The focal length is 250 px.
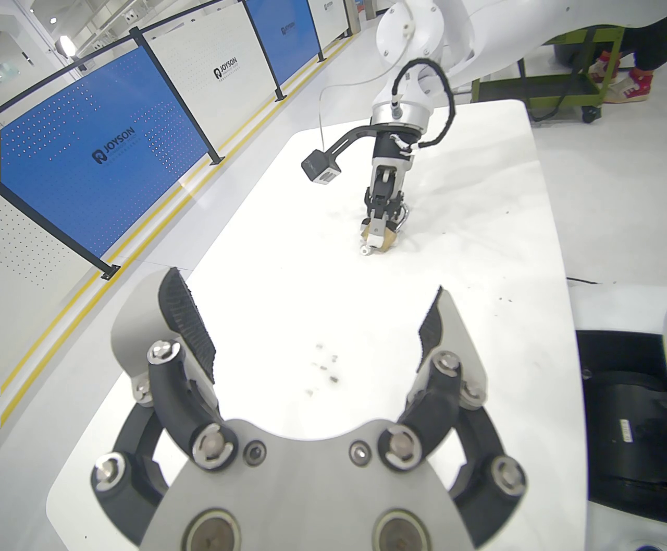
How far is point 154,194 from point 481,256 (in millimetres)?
2392

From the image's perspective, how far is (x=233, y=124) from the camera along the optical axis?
2.59 m

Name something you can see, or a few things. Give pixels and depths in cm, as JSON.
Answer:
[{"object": "desk", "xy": [470, 183], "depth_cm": 41.2}]

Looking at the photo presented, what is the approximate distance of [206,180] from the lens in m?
2.27

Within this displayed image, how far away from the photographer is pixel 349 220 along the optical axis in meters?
0.45

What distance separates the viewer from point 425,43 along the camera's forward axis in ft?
0.82

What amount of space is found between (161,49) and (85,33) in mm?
762

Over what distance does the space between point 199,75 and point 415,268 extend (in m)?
2.83

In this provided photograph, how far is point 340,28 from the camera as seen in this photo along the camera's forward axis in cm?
384.7

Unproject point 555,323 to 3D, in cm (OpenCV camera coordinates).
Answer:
(25.7, 4.8, 25.2)

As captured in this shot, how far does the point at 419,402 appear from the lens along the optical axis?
0.07m

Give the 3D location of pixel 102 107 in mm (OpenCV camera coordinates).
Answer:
(-1473, -1182, 1596)

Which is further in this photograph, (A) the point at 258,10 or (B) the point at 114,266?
(A) the point at 258,10

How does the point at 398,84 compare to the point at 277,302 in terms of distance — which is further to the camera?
the point at 277,302

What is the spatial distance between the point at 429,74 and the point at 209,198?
2.08m

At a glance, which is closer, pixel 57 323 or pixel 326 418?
pixel 326 418

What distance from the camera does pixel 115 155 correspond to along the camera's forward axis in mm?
1729

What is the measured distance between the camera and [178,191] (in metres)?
2.23
